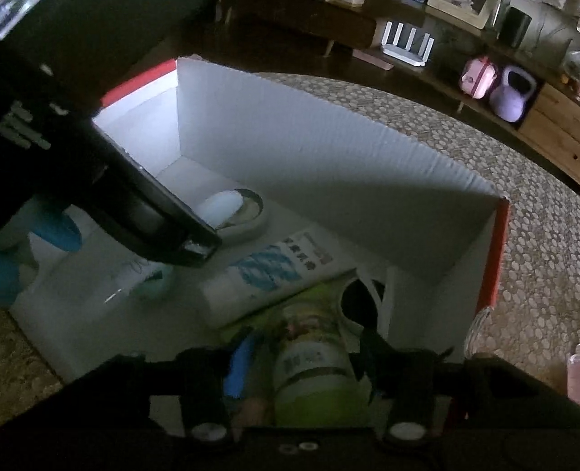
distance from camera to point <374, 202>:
24.5 cm
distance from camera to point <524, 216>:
34.9 cm
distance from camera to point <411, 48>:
152.8 cm
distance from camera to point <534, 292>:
27.5 cm
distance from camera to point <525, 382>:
6.3 cm
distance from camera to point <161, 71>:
24.0 cm
